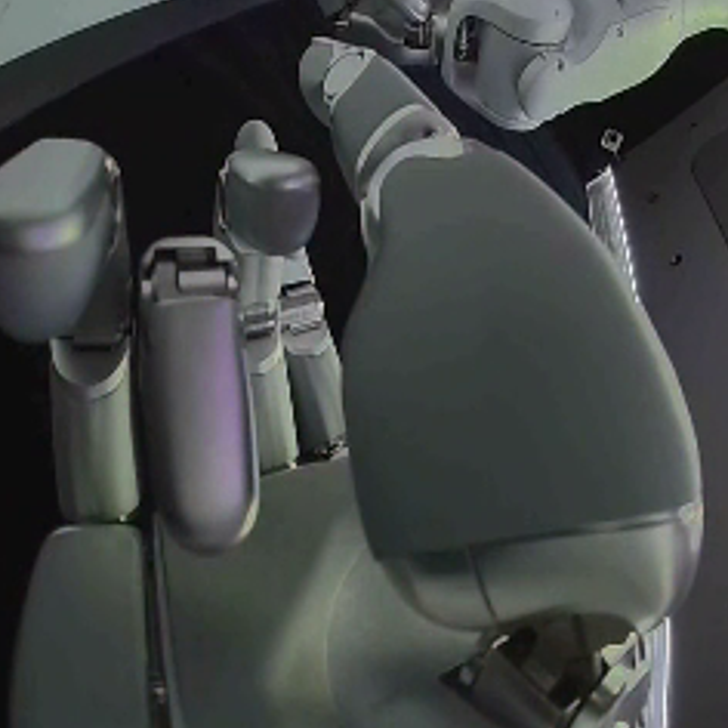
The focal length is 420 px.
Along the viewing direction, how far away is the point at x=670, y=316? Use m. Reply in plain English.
Depth: 1.55 metres.
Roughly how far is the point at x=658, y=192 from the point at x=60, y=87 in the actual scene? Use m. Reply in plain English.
Approximately 2.63 metres.
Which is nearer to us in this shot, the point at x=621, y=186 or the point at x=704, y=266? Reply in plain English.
The point at x=704, y=266 is closer to the camera.
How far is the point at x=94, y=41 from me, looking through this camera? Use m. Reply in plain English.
Roughly 0.23 metres from the viewpoint.
